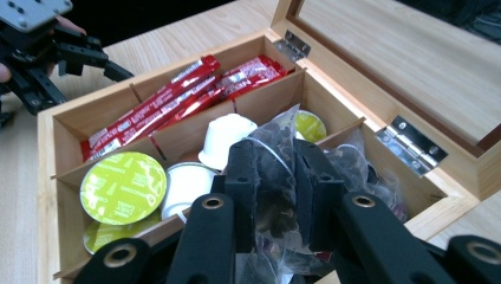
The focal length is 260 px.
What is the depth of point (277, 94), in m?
0.221
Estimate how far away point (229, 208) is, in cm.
6.8
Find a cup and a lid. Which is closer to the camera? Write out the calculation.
Cup: at (231, 127), depth ≈ 18.7 cm
Lid: at (431, 64), depth ≈ 32.1 cm
Compare the depths: 18.7 < 32.1
Closer to the camera: cup
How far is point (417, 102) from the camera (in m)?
0.167
